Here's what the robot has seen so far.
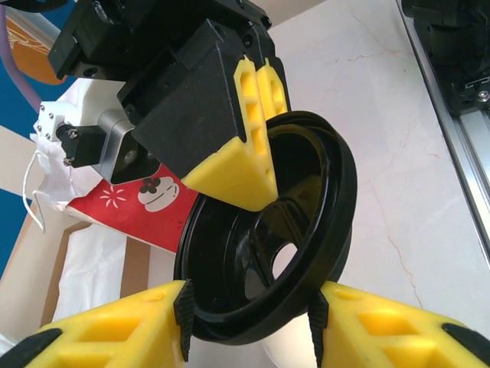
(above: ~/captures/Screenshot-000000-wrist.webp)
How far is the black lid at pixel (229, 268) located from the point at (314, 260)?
65 millimetres

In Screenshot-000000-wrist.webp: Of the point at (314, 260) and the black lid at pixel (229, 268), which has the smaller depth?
the point at (314, 260)

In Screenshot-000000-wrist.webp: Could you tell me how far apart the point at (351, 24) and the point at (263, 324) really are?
593 millimetres

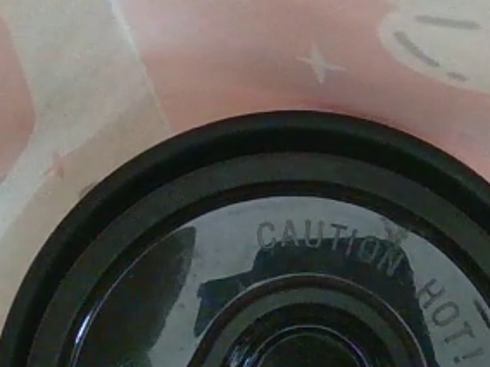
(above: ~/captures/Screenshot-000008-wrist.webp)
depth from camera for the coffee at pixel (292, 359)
89 millimetres

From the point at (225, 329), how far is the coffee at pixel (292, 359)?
10 millimetres

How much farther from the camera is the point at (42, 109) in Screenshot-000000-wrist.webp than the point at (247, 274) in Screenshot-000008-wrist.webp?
85 millimetres

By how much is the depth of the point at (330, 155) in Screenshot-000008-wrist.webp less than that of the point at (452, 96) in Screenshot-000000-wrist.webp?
282 millimetres

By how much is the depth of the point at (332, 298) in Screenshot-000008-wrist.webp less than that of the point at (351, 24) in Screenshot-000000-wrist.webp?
451 millimetres

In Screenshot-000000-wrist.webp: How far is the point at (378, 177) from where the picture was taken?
395 millimetres

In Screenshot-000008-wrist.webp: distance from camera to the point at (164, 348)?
90 millimetres

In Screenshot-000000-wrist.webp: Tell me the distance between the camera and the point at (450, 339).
58 millimetres

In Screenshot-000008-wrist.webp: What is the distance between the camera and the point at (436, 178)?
99 millimetres

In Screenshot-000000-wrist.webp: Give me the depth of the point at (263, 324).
85 millimetres

